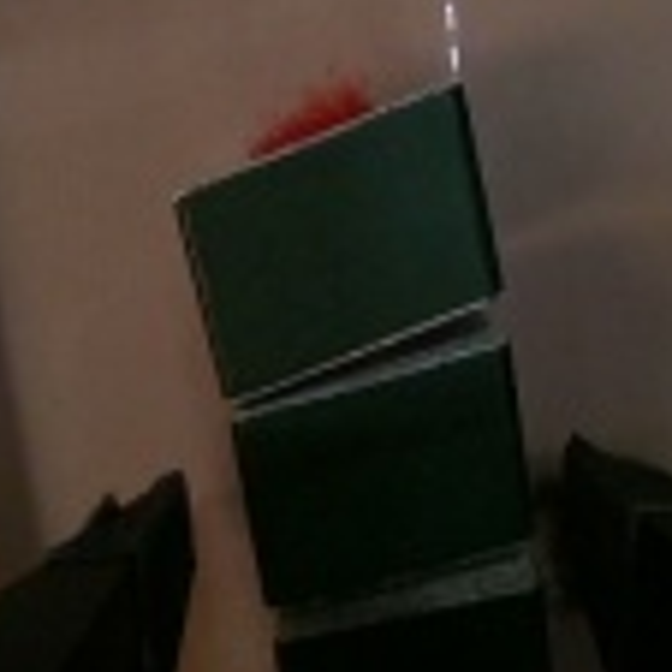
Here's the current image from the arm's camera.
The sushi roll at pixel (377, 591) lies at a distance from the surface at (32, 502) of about 0.068m.
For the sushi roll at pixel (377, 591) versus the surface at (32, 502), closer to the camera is the sushi roll at pixel (377, 591).
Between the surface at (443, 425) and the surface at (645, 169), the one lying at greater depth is the surface at (645, 169).
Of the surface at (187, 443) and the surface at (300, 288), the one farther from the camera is the surface at (187, 443).
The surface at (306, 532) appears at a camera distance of 0.128m.
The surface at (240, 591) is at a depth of 0.168m.
